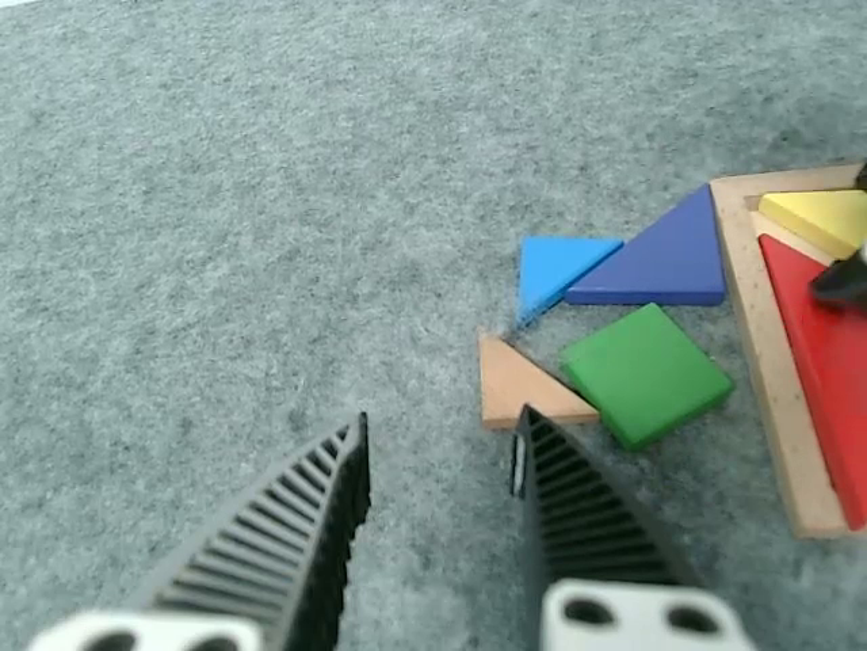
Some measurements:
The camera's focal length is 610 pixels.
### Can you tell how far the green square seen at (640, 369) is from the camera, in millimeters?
It's about 171 millimeters away.

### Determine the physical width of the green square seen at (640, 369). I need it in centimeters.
Probably around 3.3 centimeters.

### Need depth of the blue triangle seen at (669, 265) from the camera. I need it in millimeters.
Somewhere near 193 millimeters.

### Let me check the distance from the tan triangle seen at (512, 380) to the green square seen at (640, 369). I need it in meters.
Straight line: 0.035 meters.

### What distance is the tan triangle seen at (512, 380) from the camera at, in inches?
7.0 inches, roughly.

